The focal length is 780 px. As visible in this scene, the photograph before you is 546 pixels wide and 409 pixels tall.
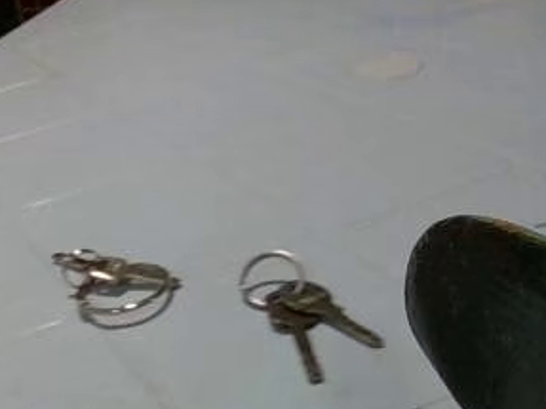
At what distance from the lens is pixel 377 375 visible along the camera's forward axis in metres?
0.295

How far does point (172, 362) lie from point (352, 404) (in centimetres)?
7.2

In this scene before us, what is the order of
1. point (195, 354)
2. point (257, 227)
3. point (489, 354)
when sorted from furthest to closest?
point (257, 227) → point (195, 354) → point (489, 354)

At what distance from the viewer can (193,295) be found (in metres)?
0.345

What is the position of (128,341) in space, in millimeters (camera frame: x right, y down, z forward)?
(-61, 57, 322)

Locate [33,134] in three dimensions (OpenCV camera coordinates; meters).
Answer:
(-0.170, -0.051, 0.533)

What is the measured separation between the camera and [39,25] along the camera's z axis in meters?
0.796

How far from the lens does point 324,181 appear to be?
1.404ft

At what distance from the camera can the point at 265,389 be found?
0.293 meters

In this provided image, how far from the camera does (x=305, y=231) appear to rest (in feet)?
1.262

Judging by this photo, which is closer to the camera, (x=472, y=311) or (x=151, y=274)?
(x=472, y=311)

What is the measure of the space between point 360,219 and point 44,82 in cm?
36.5

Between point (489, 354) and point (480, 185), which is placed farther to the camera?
point (480, 185)

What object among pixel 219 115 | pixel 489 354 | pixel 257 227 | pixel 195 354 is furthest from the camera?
pixel 219 115

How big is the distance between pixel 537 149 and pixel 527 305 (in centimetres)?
37.1

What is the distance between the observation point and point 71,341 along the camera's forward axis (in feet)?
1.063

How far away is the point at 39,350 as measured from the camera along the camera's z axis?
0.321 meters

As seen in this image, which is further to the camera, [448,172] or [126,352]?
[448,172]

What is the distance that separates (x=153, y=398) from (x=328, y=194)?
0.531 feet

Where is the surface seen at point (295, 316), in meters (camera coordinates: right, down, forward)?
(0.008, 0.045, 0.325)

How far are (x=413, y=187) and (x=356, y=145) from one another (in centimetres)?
6.1

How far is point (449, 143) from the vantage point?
17.92 inches
